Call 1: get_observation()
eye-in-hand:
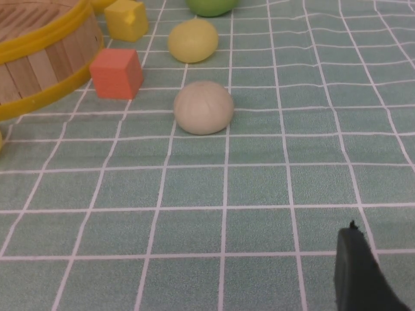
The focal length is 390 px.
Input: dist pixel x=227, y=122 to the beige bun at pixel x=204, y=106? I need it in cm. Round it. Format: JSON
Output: {"result_cm": 3}
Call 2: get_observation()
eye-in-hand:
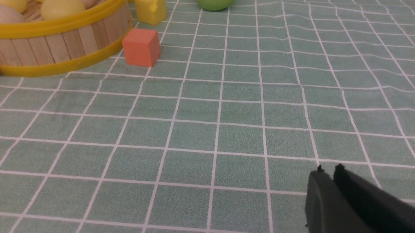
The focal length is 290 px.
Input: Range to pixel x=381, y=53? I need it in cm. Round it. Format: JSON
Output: {"result_cm": 40}
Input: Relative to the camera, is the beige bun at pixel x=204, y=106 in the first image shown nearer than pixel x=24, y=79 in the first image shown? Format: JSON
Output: {"result": true}
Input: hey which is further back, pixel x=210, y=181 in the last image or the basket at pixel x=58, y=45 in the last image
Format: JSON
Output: {"result": "basket at pixel x=58, y=45 in the last image"}
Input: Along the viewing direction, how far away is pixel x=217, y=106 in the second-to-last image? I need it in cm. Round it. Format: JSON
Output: {"result_cm": 32}
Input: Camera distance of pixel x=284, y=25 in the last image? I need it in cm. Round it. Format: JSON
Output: {"result_cm": 45}
